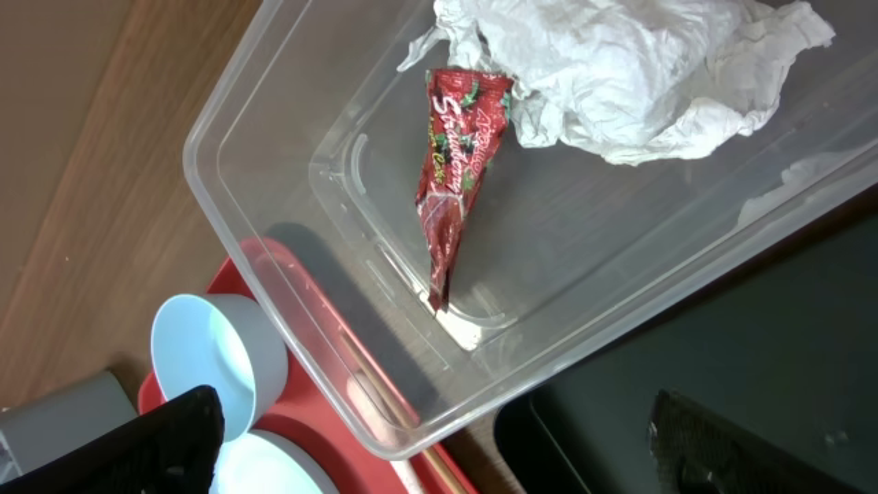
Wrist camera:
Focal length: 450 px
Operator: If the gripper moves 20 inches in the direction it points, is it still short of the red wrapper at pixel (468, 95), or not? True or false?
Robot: False
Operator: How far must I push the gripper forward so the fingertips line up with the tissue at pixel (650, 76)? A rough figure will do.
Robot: 0.09 metres
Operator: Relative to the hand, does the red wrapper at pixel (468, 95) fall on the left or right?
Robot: Right
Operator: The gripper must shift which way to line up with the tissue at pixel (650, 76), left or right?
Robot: Right
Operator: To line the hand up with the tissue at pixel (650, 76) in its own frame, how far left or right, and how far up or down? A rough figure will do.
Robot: 0.07 metres right and 0.06 metres up
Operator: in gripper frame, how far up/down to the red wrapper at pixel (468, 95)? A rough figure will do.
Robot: 0.05 metres up
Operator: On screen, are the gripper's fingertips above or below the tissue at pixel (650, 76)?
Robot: Below
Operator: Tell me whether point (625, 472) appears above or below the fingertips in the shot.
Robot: Below
